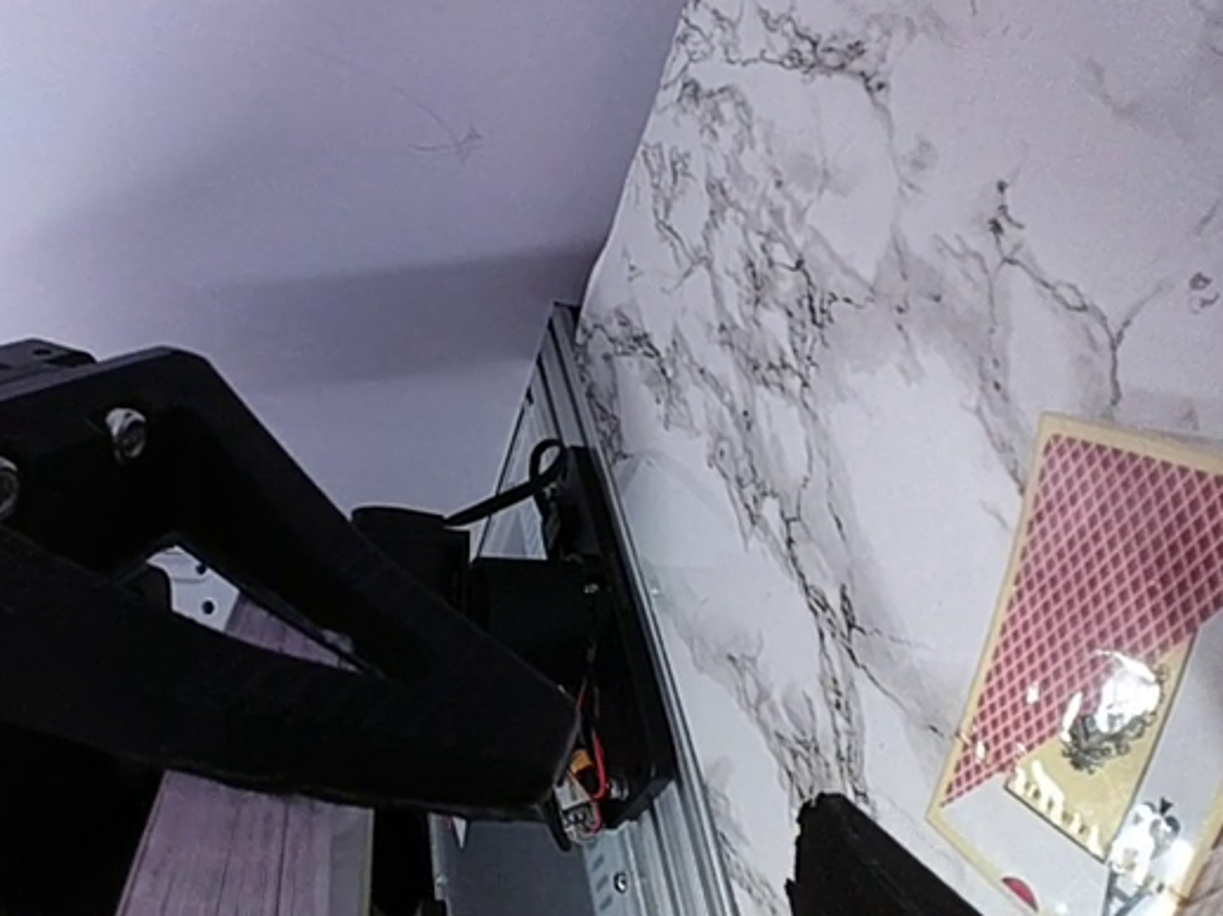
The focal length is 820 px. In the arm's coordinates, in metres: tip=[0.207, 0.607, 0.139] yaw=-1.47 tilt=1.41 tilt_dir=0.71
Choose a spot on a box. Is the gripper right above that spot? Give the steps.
Box: pixel (1108, 780)
Where the gripper would land: (513, 855)
Error right in the picture ~ 0.015 m
Error up in the picture ~ -0.002 m
Picture right, in the arm's axes = (cos(yaw), sin(yaw)) = (cos(-1.47), sin(-1.47)) = (0.101, -0.995)
Picture up, in the arm's axes = (-sin(yaw), cos(yaw)) = (0.995, 0.101)
Move = error right * picture right + error up * picture up = 0.015 * (0.101, -0.995) + (-0.002) * (0.995, 0.101) = (0.000, -0.015) m
Goal = tip + move = (0.207, 0.607) + (0.000, -0.015) = (0.207, 0.592) m
Length of the move = sqrt(0.000**2 + (-0.015)**2) = 0.015 m
Lined up (within 0.02 m)? 0.015 < 0.02, so yes
